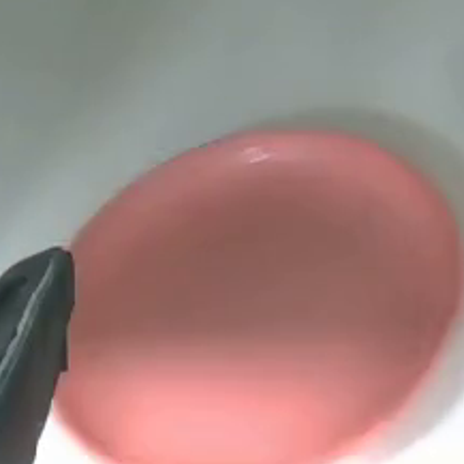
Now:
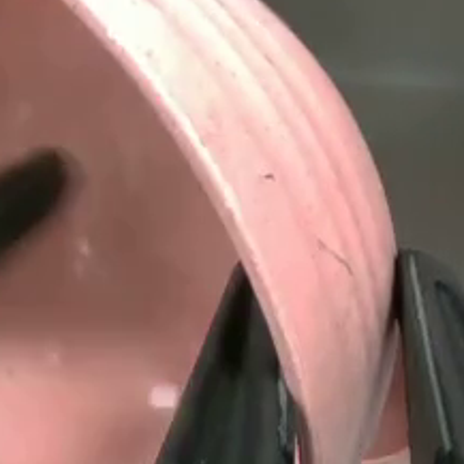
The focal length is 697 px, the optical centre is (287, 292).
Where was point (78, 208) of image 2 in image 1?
out of view
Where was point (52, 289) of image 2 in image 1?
out of view
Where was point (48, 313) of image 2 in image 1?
out of view
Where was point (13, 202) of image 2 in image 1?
out of view
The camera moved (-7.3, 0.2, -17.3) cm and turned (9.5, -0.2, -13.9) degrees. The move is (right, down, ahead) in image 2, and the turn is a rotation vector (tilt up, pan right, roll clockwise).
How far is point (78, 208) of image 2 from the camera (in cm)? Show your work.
Same point in image 1: out of view, so can't triangulate
Depth by eye ≈ 17.9 cm
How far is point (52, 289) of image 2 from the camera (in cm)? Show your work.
Same point in image 1: out of view, so can't triangulate
Depth by eye ≈ 18.7 cm
